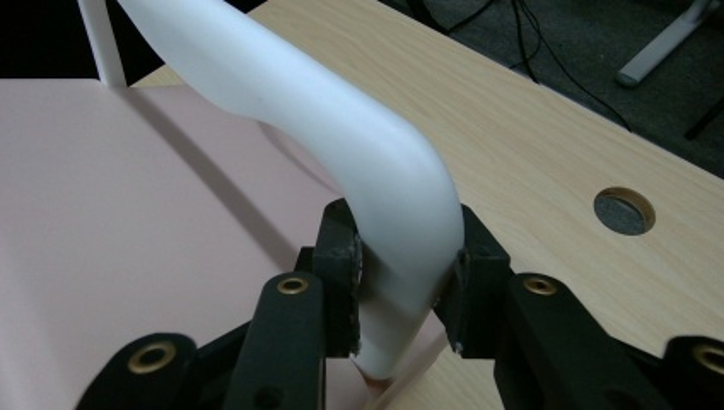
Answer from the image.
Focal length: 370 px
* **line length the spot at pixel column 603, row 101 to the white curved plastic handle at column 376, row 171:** 1376 mm
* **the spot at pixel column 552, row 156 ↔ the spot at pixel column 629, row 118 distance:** 1015 mm
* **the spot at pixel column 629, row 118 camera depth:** 1130 mm
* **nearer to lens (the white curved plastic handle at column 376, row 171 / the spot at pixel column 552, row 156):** The white curved plastic handle at column 376, row 171
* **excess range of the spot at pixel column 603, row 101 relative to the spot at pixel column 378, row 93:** 735 mm
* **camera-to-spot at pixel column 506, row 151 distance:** 376 mm
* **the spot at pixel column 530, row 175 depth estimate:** 359 mm
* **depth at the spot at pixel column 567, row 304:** 66 mm
